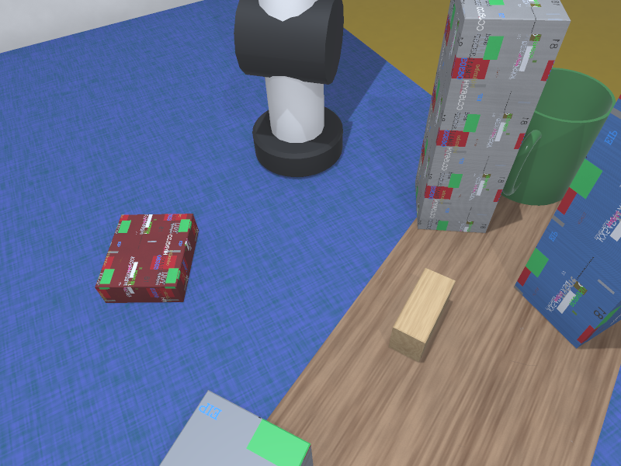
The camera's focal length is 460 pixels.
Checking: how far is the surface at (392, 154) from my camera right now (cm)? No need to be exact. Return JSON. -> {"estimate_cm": 55}
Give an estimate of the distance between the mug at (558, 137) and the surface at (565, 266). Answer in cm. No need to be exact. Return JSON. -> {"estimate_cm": 13}
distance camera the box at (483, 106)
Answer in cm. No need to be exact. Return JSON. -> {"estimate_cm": 35}
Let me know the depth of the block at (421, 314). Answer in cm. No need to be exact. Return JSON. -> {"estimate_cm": 37}
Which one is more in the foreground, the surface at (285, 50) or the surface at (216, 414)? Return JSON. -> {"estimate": "surface at (216, 414)"}
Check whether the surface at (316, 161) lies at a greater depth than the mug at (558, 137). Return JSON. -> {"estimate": true}
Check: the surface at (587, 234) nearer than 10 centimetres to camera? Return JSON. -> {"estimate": false}
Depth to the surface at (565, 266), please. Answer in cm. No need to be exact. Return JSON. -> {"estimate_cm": 36}
